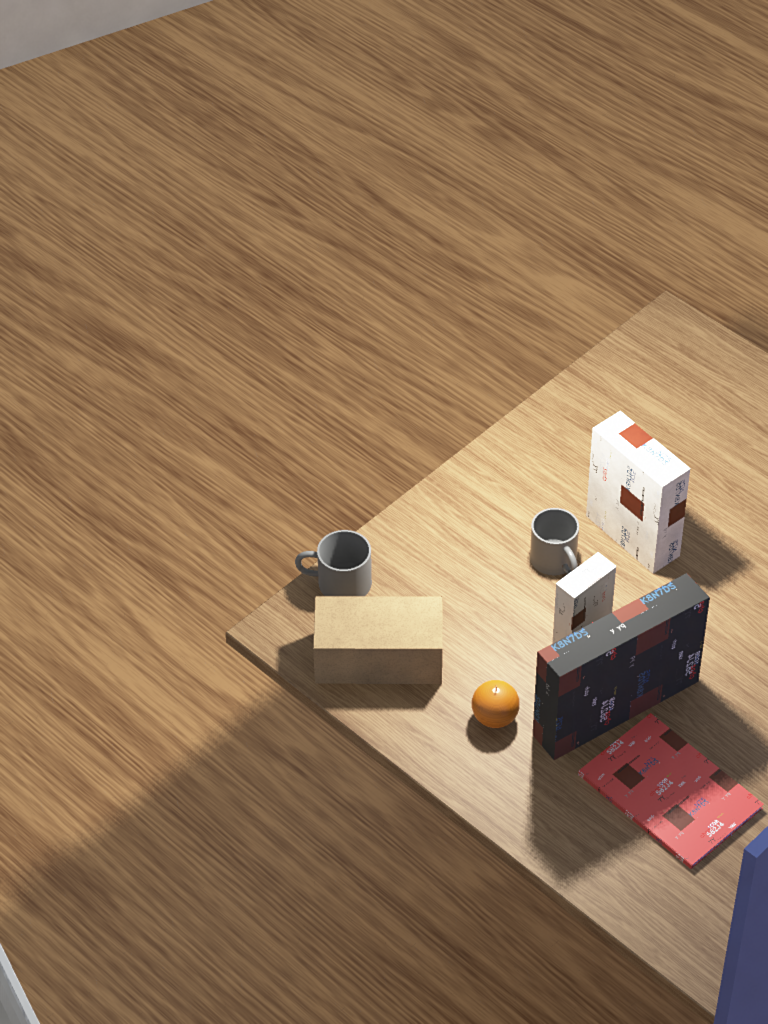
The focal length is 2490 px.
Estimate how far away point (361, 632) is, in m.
3.800
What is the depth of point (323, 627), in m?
3.807
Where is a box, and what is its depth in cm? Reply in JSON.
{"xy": [619, 666], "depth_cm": 366.9}
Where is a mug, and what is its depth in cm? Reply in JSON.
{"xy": [554, 541], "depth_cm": 402.7}
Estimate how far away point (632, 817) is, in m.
3.667
